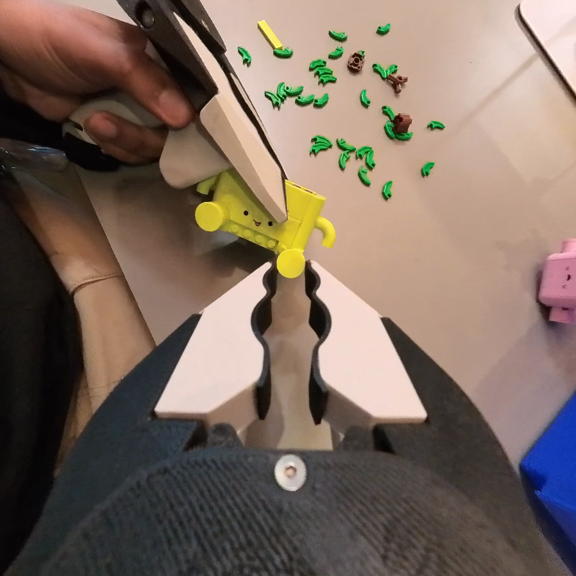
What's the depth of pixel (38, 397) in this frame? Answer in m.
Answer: 0.146m
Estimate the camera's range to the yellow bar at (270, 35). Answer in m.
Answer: 0.250m
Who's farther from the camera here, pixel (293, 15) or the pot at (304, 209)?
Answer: pixel (293, 15)
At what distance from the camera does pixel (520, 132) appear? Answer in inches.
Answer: 11.3in
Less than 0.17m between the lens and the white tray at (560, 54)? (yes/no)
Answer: no
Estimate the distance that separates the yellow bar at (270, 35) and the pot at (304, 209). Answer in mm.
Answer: 216mm
